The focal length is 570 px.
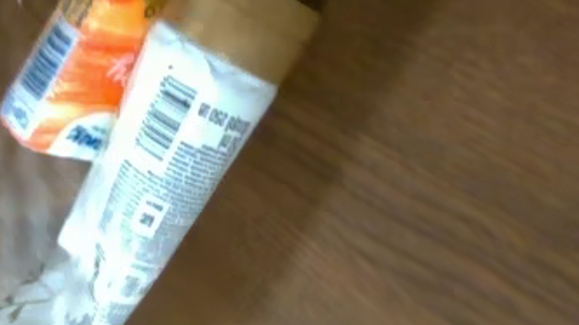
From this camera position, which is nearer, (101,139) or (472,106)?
(472,106)

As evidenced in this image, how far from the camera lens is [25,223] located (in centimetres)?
26.6

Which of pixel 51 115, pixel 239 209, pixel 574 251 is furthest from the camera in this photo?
pixel 239 209

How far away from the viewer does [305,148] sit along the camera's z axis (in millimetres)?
208

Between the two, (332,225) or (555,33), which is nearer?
(555,33)

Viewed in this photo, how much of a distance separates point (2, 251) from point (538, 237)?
242mm

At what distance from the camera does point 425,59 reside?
193 millimetres

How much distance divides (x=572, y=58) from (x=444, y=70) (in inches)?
1.41

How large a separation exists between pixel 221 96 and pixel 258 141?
42 millimetres

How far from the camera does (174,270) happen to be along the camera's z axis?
0.229 metres

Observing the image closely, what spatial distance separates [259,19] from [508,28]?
7.6cm

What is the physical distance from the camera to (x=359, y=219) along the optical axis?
19.9 cm

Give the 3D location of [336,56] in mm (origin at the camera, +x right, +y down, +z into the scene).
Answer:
(16, -37, 205)

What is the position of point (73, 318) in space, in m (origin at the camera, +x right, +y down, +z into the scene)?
(-0.081, 0.059, 0.202)

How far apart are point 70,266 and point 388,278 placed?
4.58 inches

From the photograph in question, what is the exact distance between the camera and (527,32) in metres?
0.181

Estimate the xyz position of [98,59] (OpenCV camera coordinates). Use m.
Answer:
(-0.068, -0.036, 0.195)

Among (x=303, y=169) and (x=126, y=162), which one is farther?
(x=303, y=169)

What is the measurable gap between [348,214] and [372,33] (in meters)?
0.063

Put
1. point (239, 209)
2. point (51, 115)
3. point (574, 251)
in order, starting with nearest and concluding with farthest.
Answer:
point (574, 251) < point (51, 115) < point (239, 209)

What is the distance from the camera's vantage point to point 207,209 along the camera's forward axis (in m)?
0.224

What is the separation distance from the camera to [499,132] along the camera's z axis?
0.183 m

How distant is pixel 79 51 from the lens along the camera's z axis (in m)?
0.192
